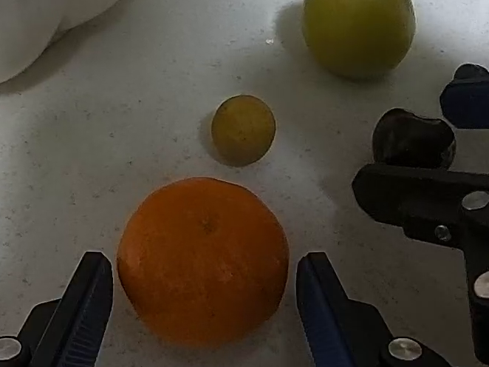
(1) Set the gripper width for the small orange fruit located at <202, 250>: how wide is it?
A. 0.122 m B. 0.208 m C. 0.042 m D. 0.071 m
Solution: C
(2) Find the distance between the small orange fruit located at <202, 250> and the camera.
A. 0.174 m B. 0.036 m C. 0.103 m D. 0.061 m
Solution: C
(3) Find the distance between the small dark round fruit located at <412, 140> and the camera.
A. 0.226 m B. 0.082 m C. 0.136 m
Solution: C
